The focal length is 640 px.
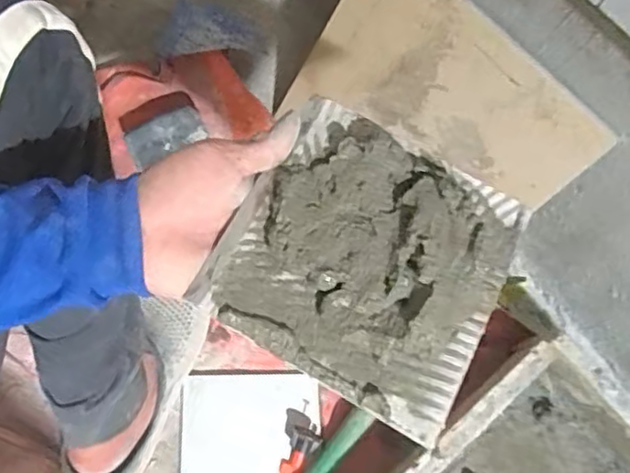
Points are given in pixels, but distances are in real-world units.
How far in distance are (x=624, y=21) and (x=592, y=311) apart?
14.87 inches

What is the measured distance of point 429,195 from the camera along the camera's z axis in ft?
1.193

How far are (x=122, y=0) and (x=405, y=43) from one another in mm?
457

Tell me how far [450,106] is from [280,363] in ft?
1.110

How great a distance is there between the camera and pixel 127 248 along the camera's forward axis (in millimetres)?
335

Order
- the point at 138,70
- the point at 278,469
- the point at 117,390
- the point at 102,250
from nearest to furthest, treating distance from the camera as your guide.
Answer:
the point at 102,250, the point at 117,390, the point at 278,469, the point at 138,70

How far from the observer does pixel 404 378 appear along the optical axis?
0.348 meters

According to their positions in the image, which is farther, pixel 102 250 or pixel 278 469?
pixel 278 469

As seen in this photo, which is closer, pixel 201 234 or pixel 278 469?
pixel 201 234

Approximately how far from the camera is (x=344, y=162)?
368mm

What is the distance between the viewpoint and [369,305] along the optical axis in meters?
0.345

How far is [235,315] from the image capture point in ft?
1.112

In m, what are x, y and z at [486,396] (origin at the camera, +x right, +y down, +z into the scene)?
(0.168, 0.156, 0.673)

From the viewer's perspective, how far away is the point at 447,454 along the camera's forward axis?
0.648 m

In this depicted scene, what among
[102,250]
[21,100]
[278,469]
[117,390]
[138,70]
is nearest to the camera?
[102,250]

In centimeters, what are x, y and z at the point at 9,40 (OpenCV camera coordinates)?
(-18.4, -11.7, 36.2)

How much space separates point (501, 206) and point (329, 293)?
120 millimetres

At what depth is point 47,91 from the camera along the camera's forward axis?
38.9cm

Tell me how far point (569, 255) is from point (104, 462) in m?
0.528

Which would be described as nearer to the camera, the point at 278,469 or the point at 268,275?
the point at 268,275

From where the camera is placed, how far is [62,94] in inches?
15.68

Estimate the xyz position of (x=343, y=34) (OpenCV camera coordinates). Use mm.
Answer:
(32, -228, 708)

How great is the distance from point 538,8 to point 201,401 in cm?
51.7
